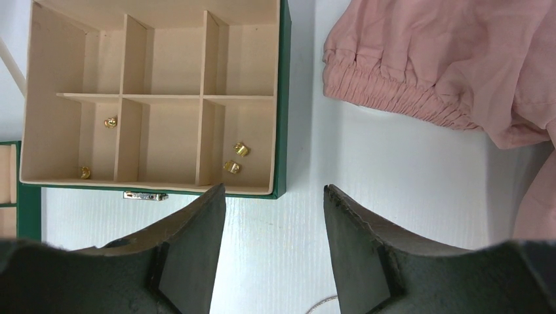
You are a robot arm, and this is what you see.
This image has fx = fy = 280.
To sit at the horizontal centre of the frame, the box seen at (170, 65) should move right.
In the image, the sideways direction away from the tiny gold earring seen at (232, 167) for the gripper is right.
The vertical direction in the picture that takes the box seen at (170, 65) to the tiny gold earring seen at (232, 167) is down.
